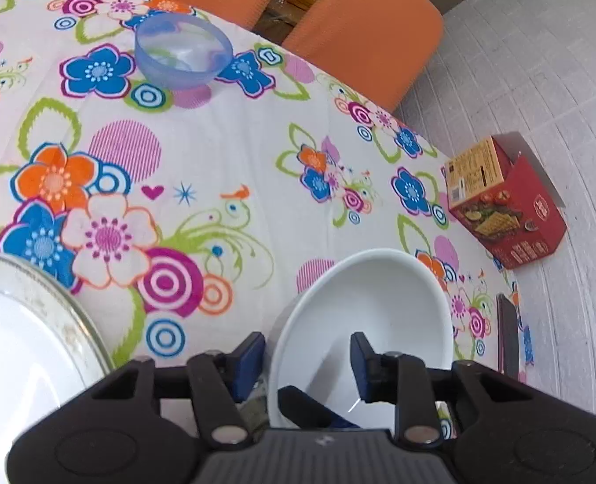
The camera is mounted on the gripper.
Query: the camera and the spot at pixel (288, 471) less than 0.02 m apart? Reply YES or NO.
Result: NO.
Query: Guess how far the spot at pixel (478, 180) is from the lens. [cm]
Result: About 46.0 cm.
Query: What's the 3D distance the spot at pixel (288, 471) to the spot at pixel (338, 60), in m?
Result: The distance is about 0.924 m.
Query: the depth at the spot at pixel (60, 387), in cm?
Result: 14.9 cm, roughly.
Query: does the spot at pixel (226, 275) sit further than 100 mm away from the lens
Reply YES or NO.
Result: YES.
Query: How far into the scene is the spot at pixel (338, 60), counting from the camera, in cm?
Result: Looks like 79.3 cm.
